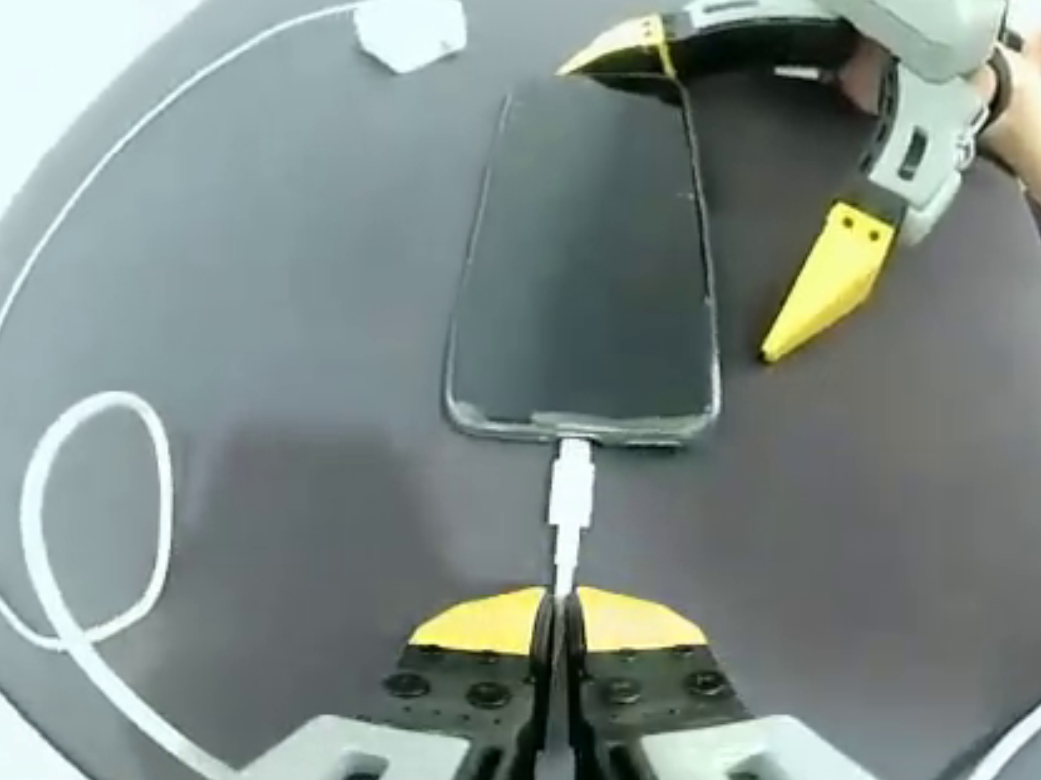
**Would you say the phone is wider than 0.18 meters? Answer yes or no.**
no

